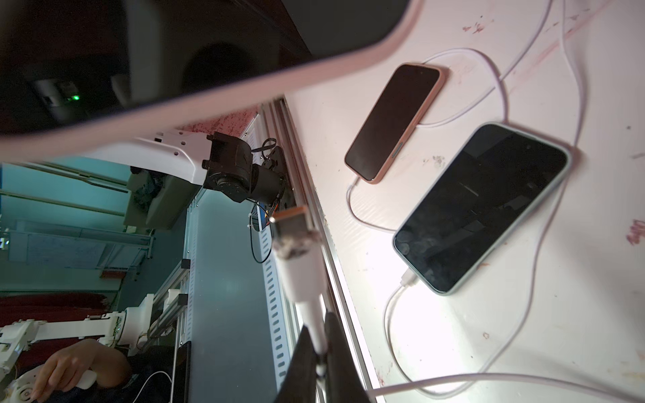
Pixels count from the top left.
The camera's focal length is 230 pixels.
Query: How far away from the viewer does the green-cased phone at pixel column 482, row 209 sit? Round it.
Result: Approximately 8 inches.
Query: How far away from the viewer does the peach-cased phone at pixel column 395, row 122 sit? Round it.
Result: Approximately 12 inches.
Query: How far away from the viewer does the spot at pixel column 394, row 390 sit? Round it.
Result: Approximately 9 inches.
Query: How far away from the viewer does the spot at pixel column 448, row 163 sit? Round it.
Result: Approximately 10 inches.
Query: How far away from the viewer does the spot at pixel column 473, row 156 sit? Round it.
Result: Approximately 9 inches.
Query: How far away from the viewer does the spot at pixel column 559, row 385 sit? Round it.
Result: Approximately 6 inches.
